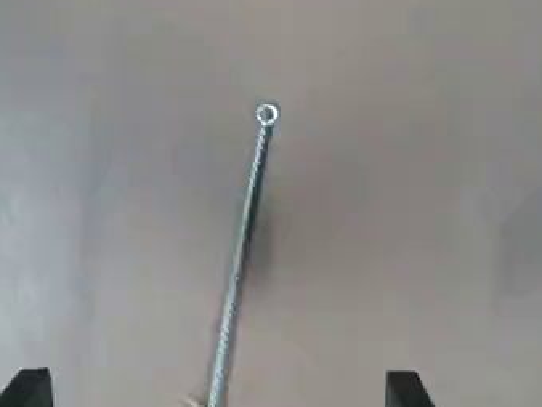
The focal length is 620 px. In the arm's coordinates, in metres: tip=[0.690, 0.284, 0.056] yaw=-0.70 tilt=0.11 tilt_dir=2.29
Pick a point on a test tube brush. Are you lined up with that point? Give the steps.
Test tube brush: at (239, 242)
Spot straight below the gripper: (246, 317)
Offset right in the picture ~ -0.003 m
Offset up in the picture ~ 0.025 m
Picture right, in the arm's axes = (cos(yaw), sin(yaw)) = (cos(-0.70), sin(-0.70)) = (0.765, -0.644)
Picture up, in the arm's axes = (-sin(yaw), cos(yaw)) = (0.644, 0.765)
Move = offset right * picture right + offset up * picture up = -0.003 * (0.765, -0.644) + 0.025 * (0.644, 0.765) = (0.014, 0.021) m
New position = tip + move = (0.690, 0.284) + (0.014, 0.021) = (0.704, 0.305) m
Distance to move = sqrt(0.014**2 + 0.021**2) = 0.025 m
Lined up (within 0.02 m)? 0.025 >= 0.02, so no
